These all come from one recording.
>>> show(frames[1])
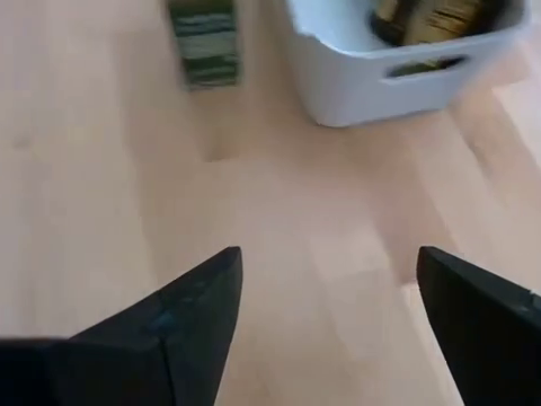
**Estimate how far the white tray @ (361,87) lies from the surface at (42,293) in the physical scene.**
0.218 meters or so.

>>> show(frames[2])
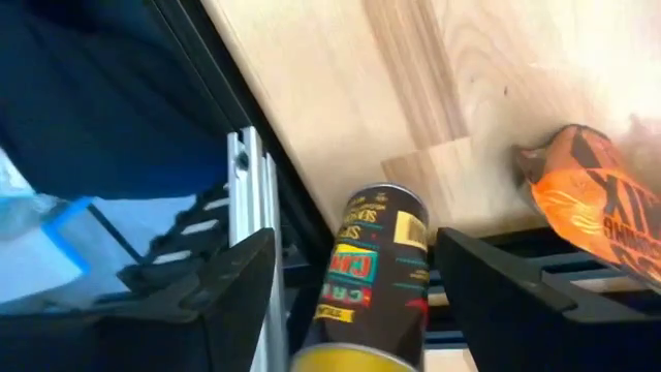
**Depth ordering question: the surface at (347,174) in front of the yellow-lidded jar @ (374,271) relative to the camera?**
Nope.

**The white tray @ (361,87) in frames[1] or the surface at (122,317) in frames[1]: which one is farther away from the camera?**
the white tray @ (361,87) in frames[1]

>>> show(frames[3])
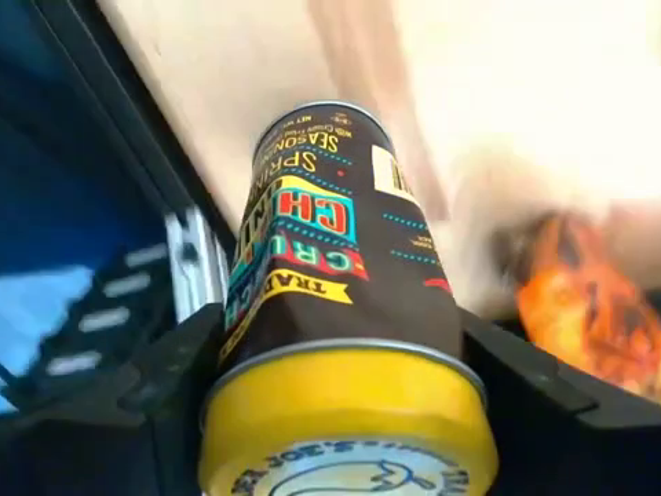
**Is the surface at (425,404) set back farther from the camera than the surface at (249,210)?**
Nope.

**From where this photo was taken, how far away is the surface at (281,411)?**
Roughly 0.060 meters from the viewpoint.

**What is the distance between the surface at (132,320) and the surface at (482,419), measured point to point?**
0.298 meters or so.

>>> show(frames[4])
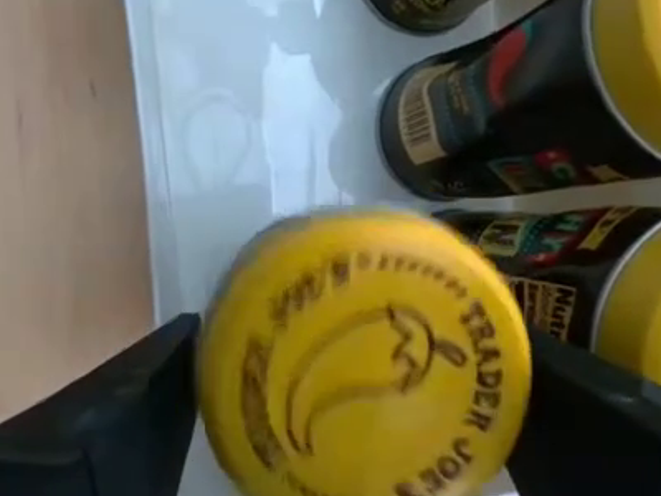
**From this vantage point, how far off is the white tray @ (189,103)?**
The camera is 0.174 meters from the white tray @ (189,103).

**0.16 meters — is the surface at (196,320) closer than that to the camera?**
Yep.

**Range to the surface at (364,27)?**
Its depth is about 0.186 meters.

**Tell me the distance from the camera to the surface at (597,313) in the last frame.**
The camera is 0.098 meters from the surface at (597,313) in the last frame.

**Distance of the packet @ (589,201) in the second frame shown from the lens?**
It's about 0.103 meters away.

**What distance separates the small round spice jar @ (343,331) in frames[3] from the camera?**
Depth: 0.067 meters.

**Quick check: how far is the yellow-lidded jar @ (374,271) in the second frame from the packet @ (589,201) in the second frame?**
About 0.077 meters, straight-line.

